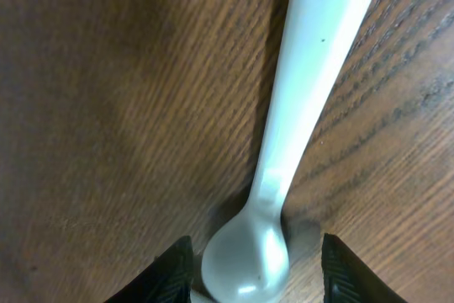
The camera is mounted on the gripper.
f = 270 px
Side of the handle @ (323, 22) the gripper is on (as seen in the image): left
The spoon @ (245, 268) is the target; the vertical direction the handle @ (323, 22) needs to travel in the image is down.
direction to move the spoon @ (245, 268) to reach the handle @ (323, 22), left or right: right
